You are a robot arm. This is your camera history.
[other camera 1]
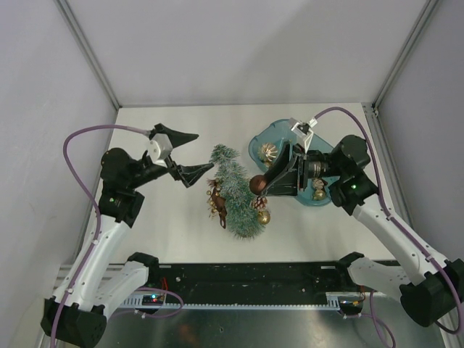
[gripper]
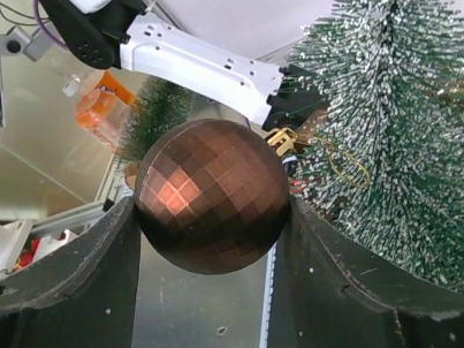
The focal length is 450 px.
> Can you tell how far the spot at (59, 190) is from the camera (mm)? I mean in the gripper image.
About 1926 millimetres
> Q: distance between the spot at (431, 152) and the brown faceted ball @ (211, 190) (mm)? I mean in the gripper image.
About 111 millimetres
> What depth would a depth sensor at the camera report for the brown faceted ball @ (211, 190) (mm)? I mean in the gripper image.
About 127 millimetres
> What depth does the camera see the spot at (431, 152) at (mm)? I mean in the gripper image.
About 191 millimetres
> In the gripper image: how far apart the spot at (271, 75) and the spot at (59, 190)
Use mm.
About 1603 millimetres
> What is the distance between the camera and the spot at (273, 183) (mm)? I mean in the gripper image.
About 138 millimetres
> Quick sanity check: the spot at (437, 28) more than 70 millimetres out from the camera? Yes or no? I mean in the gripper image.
Yes
